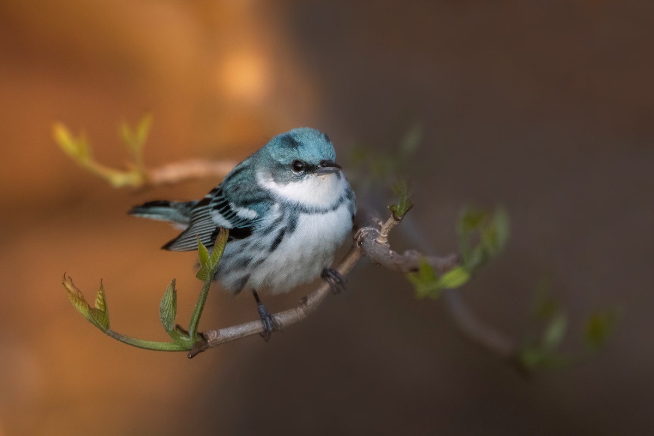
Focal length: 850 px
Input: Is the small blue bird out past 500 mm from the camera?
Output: no
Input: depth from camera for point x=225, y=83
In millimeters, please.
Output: roughly 478 mm
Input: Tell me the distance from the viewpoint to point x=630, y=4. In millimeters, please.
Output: roughly 450 mm
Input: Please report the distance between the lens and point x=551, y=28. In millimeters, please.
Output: roughly 468 mm
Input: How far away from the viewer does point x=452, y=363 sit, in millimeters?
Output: roughly 460 mm
